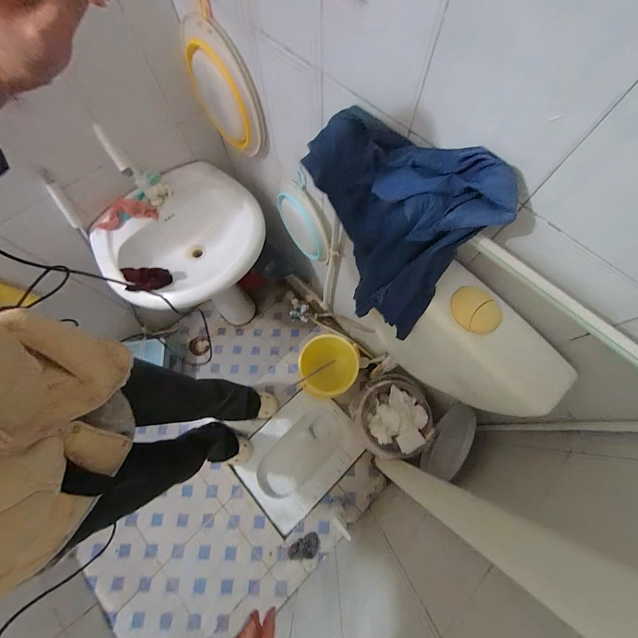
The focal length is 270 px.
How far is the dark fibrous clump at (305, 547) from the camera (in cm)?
106.0
